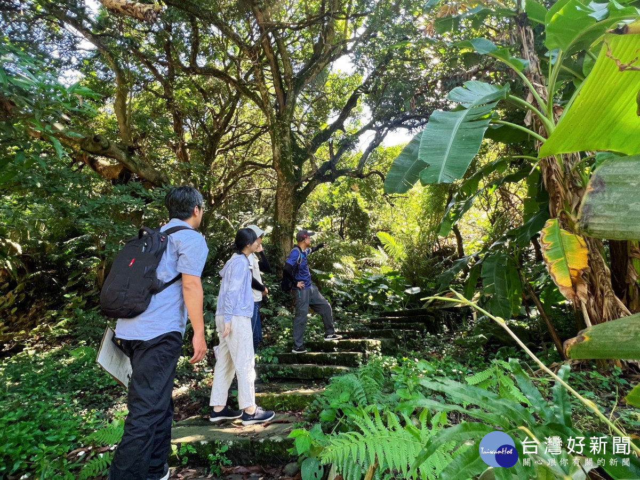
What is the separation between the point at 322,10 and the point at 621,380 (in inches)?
308

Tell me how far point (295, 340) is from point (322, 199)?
28.4 ft

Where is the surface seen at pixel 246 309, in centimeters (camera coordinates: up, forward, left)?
(-62, 319, 67)

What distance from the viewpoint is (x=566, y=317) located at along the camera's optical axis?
4.93 m

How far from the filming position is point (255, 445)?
2646 mm

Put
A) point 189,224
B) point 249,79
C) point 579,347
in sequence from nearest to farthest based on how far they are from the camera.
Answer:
point 579,347 → point 189,224 → point 249,79

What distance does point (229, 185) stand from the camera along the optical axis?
9.45 meters

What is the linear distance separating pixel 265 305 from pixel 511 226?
492 centimetres

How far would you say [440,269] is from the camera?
858 cm

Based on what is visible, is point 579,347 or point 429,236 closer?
point 579,347

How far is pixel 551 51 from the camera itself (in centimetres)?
282

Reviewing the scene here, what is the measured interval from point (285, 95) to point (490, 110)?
19.7 feet

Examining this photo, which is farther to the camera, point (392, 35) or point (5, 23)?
point (392, 35)

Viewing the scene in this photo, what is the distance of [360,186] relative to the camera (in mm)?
9977

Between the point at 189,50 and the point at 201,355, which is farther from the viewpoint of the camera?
the point at 189,50

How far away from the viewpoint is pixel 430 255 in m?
8.75

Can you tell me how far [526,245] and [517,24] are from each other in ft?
7.50

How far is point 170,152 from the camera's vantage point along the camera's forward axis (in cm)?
882

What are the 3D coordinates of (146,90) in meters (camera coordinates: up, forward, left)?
(3.33, 7.91, 3.87)

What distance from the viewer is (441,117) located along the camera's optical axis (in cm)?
283

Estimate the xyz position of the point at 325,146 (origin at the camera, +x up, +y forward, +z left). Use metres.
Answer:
(3.04, 11.51, -0.18)

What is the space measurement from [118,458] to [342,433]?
1.26 meters

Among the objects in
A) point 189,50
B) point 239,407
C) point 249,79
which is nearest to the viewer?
point 239,407
